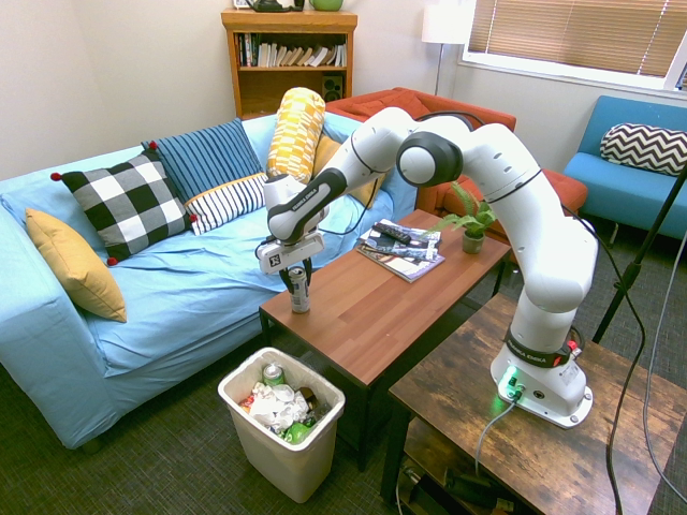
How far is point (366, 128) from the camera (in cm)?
86.6
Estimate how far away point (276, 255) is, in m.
1.18
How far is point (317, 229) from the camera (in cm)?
120.1
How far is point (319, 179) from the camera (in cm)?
91.7
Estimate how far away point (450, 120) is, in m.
0.81
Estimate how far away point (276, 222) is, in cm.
100.3
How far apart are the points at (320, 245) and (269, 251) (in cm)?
16.0
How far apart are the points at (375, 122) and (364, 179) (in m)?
0.12
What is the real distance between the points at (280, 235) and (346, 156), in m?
0.25
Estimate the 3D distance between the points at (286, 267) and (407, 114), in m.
0.56
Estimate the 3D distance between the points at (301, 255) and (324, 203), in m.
0.32
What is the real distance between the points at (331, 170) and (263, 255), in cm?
35.9
